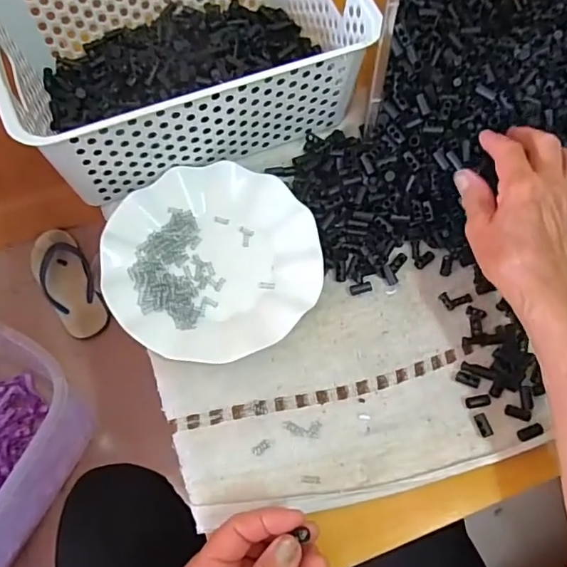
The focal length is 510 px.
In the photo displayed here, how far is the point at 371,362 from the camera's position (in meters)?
0.424

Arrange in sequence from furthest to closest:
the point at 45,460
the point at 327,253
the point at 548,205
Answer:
the point at 45,460 > the point at 327,253 > the point at 548,205

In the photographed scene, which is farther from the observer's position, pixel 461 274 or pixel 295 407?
pixel 461 274

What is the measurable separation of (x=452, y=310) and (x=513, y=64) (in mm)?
220

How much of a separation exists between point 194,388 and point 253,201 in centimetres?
17.8

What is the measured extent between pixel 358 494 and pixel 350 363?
0.102 metres

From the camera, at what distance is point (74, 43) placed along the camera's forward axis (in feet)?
1.688

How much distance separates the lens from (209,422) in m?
0.402

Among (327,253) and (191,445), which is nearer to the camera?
(191,445)

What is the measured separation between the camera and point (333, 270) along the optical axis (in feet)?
1.481

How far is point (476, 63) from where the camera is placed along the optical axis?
17.70 inches

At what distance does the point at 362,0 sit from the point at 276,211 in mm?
190

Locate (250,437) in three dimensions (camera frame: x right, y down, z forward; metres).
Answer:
(-0.026, 0.121, 0.396)

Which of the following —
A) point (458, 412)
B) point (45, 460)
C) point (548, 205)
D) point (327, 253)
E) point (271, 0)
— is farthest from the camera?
point (45, 460)

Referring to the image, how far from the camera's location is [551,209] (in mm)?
361

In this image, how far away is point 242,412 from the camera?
15.94 inches

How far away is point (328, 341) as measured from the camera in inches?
17.00

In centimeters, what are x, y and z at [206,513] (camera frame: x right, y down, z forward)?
(-5.8, 17.2, 37.6)

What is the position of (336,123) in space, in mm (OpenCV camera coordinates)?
(52, -155, 500)

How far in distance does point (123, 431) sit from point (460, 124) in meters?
0.718

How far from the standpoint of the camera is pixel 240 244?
0.459 metres

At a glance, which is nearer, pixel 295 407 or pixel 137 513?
pixel 295 407

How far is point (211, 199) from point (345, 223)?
0.125m
